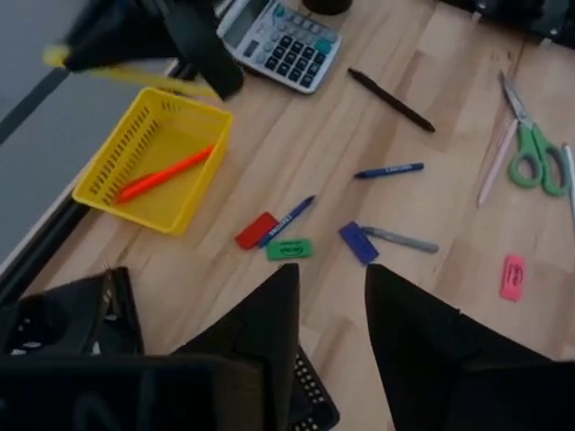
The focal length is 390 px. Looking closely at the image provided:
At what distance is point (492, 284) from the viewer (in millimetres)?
415

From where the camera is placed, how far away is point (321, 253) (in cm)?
42.7

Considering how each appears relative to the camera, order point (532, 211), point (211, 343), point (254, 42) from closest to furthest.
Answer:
point (211, 343), point (532, 211), point (254, 42)

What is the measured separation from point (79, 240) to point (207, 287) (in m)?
0.152

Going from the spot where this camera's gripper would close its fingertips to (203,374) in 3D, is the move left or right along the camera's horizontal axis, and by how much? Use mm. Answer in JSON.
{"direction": "left", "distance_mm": 22}

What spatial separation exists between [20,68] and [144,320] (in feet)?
5.503

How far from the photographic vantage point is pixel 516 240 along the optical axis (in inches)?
17.17

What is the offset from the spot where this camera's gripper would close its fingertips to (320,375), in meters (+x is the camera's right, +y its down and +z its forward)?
(0.018, 0.137, 0.269)

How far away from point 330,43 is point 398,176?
0.705 feet

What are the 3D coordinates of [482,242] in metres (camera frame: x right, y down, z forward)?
(0.224, 0.031, 0.435)

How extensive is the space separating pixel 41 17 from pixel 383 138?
6.155ft

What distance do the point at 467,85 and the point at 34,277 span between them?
1.902 feet

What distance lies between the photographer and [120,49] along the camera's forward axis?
0.268 m

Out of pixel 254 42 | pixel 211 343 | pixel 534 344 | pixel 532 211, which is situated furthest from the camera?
pixel 254 42

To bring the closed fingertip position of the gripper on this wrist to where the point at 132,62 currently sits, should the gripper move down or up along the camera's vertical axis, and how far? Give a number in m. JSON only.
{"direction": "up", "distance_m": 0.129}

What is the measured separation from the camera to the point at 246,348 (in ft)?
0.201

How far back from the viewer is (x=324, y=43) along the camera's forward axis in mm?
531

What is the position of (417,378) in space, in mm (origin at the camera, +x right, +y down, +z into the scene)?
(24, 31, 71)

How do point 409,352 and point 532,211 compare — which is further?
point 532,211

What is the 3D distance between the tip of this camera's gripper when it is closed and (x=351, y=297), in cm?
31.1

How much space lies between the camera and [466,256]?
1.402 feet

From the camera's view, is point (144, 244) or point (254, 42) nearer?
point (144, 244)

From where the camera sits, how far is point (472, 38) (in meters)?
0.564

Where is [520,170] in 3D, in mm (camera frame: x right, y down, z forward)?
(293, -57, 474)

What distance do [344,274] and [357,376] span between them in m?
0.103

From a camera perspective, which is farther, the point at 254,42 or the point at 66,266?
the point at 254,42

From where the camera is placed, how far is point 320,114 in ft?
1.652
